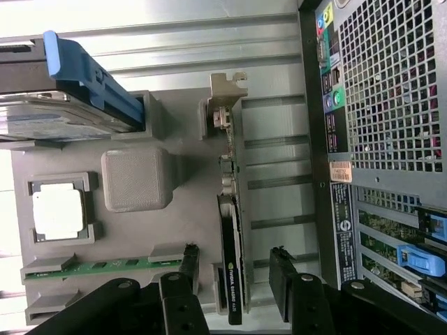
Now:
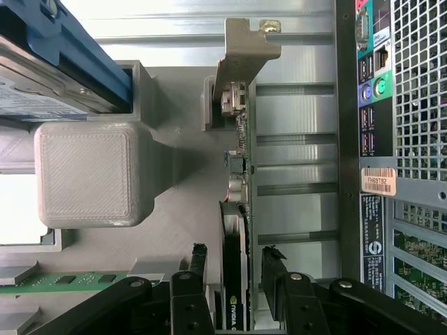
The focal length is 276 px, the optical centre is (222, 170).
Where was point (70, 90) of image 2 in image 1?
[105, 120]
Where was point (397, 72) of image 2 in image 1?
[346, 87]
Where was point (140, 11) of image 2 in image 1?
[144, 45]
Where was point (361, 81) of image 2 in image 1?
[324, 92]
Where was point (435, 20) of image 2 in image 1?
[364, 52]
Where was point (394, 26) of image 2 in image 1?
[342, 52]
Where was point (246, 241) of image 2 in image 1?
[237, 222]
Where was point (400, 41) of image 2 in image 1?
[346, 64]
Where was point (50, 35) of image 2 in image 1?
[101, 92]
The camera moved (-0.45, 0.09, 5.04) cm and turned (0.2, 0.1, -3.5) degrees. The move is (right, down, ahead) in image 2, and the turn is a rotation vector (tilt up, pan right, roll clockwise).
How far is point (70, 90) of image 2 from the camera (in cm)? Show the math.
Same point in image 1: (105, 120)
Lens distortion: small
With the camera's turn undone = (105, 120) rotated by (-0.2, -0.1, 3.5) degrees = (108, 114)
Disparity in x = 108 − 70 = 38 px
Pixels from centre = 108 − 222 = -114 px
Depth = (focal length × move right − pixels from centre × move ahead) ÷ disparity = (276 × (-0.45) − (-114) × 5.04) ÷ 38 = (-124.2 − (-574.56)) ÷ 38 = 450.36 ÷ 38 = 11.9 cm
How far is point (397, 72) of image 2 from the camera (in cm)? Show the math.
Same point in image 1: (346, 87)
Lens distortion: small
With the camera's turn undone = (346, 87) rotated by (-0.2, -0.1, 3.5) degrees = (350, 96)
Disparity in x = 350 − 397 = -47 px
Pixels from centre = 350 − 222 = 128 px
Depth = (focal length × move right − pixels from centre × move ahead) ÷ disparity = (276 × (-0.45) − 128 × 5.04) ÷ (-47) = (-124.2 − 645.12) ÷ (-47) = -769.32 ÷ (-47) = 16.4 cm
